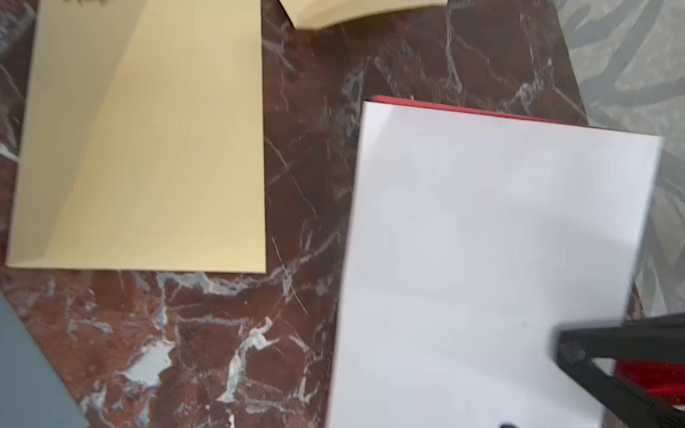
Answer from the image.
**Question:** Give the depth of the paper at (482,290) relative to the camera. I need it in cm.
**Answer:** The camera is 21.6 centimeters from the paper at (482,290).

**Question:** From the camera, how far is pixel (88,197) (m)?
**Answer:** I'd say 0.208 meters.

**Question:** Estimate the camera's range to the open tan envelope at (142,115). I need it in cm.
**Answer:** Depth: 23.0 centimeters.

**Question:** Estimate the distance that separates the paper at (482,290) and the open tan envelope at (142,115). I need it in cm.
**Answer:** Somewhere around 17.7 centimeters.

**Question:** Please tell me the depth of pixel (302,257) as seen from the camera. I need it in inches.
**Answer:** That's 10.7 inches.

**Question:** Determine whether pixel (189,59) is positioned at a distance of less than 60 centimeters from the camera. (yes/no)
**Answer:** Yes

